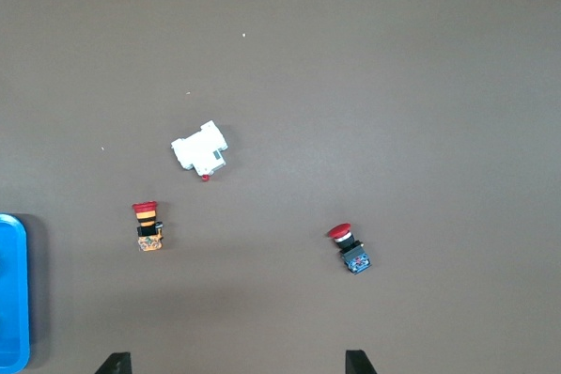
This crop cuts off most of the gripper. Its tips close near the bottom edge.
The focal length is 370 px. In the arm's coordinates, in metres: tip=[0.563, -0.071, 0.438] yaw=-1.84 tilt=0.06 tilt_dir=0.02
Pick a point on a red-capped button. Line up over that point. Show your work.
Red-capped button: pixel (342, 228)
Going straight down, the gripper lands at: (258, 245)
Error right in the picture ≈ 0.135 m
Error up in the picture ≈ 0.028 m
Picture right, in the arm's axes = (cos(yaw), sin(yaw)) = (cos(-1.84), sin(-1.84)) = (-0.266, -0.964)
Picture up, in the arm's axes = (-sin(yaw), cos(yaw)) = (0.964, -0.266)
Move = error right * picture right + error up * picture up = 0.135 * (-0.266, -0.964) + 0.028 * (0.964, -0.266) = (-0.009, -0.138) m
New position = tip + move = (0.563, -0.071) + (-0.009, -0.138) = (0.554, -0.209) m
Distance to move = sqrt((-0.009)^2 + (-0.138)^2) = 0.138 m
Lined up before the move (within 0.02 m)? 0.138 >= 0.02, so no
